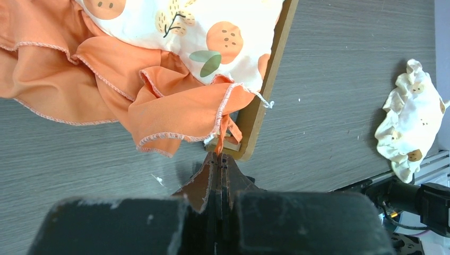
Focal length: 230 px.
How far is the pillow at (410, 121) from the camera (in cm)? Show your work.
Physical size ≈ 12.9 cm
Edges: (382, 107), (436, 134)
Apparent size = √((436 - 382)² + (134 - 107)²) = 60 px
Distance = focal length · physical size / apparent size = 230 · 12.9 / 60 = 49.5 cm
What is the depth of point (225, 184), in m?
0.090
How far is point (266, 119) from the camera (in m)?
0.390
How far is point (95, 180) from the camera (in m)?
0.280
